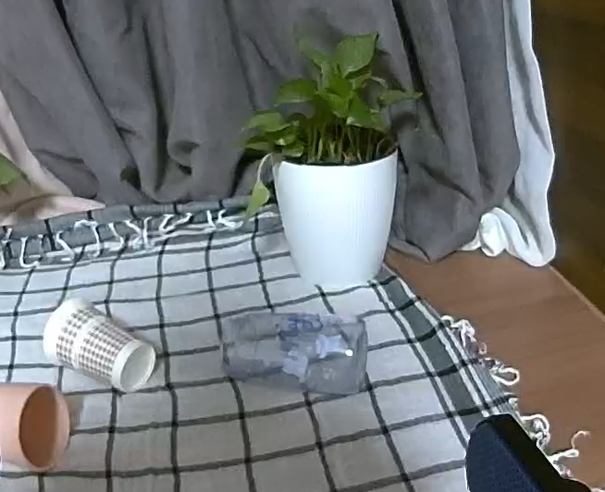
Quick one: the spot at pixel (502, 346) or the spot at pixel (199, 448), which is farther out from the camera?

spot at pixel (502, 346)

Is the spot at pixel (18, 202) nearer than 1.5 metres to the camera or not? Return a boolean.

True

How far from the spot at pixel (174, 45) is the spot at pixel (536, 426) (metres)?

0.550

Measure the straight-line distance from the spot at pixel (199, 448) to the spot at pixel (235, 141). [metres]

0.408

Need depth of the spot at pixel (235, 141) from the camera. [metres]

0.719

